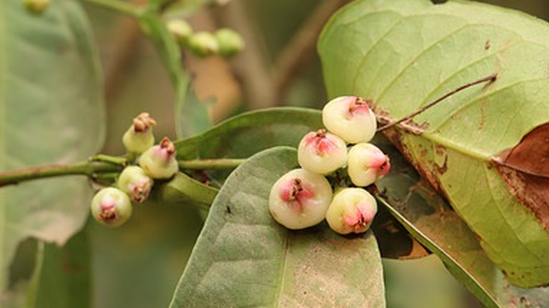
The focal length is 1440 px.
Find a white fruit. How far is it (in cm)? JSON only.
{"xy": [300, 199], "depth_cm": 21.0}
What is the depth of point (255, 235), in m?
0.211
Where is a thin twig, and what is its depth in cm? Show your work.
Location: (436, 102)
Endpoints: (377, 131), (496, 72)
Size in pixels = sqrt((496 - 377)**2 + (131 - 72)**2) = 133 px
True size ~ 2.0 cm
Depth = focal length * true size / size in pixels = 1440 * 2.0 / 133 = 21.7 cm
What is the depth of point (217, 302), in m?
0.204
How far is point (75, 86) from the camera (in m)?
0.289
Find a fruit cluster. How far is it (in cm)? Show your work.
Location: (337, 164)
Endpoints: (304, 228), (367, 103)
Size in pixels = sqrt((367 - 304)**2 + (228 - 103)**2) = 140 px
True size ~ 2.1 cm
Depth = focal length * true size / size in pixels = 1440 * 2.1 / 140 = 21.6 cm
